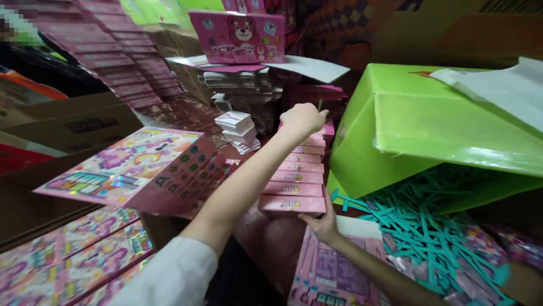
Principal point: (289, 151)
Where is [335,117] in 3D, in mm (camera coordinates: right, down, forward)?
(203, -201, 599)

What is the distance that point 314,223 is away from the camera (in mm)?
286

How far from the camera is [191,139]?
256 millimetres

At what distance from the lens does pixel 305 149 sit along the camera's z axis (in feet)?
1.24

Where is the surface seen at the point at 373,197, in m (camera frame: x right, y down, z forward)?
(0.264, 0.191, 0.426)

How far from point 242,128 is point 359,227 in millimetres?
550

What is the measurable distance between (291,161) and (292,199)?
0.388 ft

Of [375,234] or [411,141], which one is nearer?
[411,141]

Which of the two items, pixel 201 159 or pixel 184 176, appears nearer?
pixel 184 176

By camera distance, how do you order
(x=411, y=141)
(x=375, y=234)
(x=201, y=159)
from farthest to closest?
(x=375, y=234) > (x=201, y=159) > (x=411, y=141)

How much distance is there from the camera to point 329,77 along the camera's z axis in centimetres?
38.9

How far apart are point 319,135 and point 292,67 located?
0.28m

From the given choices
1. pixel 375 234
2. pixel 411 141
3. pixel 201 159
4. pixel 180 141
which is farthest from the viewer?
pixel 375 234

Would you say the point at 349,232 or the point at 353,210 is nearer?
the point at 349,232

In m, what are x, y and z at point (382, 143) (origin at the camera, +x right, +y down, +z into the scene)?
(0.115, -0.015, 0.168)

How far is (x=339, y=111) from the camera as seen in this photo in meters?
0.59

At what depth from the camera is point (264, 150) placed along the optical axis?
202mm

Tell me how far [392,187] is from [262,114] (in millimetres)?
590

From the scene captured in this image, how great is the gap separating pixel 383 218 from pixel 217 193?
1.462 ft

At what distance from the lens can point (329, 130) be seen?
0.53 meters

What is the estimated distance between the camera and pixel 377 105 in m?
0.22

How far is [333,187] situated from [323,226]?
0.20 m

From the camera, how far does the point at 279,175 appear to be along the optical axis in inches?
12.29
